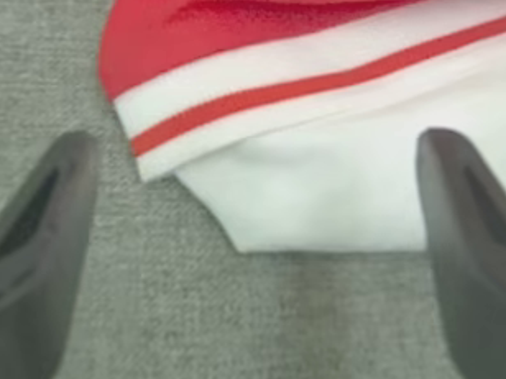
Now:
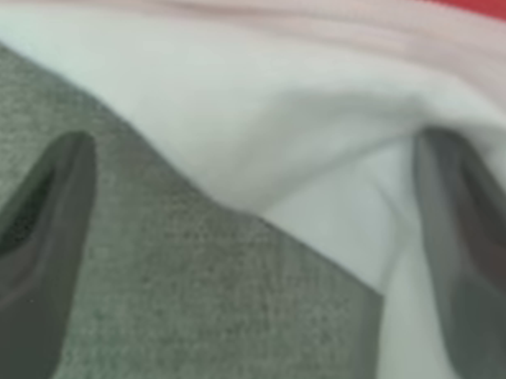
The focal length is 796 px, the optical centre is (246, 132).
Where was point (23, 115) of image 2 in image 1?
out of view
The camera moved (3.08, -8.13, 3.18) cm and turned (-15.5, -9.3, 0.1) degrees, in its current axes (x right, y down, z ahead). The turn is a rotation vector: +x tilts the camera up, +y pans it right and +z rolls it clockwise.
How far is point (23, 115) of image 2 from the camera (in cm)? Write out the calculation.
Same point in image 1: out of view, so can't triangulate
Depth by eye ~ 11.6 cm
